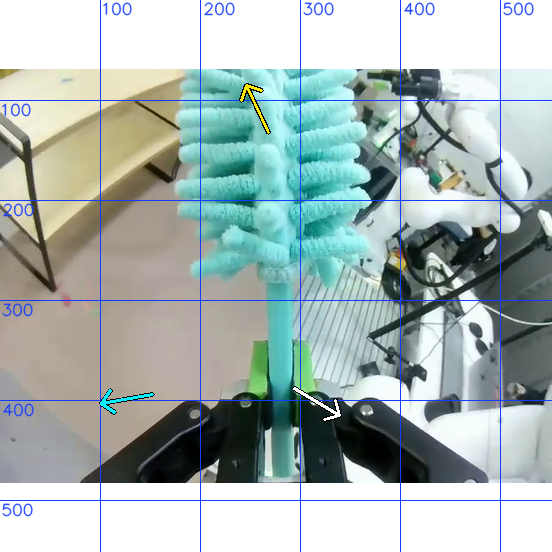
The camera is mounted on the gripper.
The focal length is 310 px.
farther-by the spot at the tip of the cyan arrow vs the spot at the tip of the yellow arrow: 0.368 m.
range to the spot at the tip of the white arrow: 0.101 m.
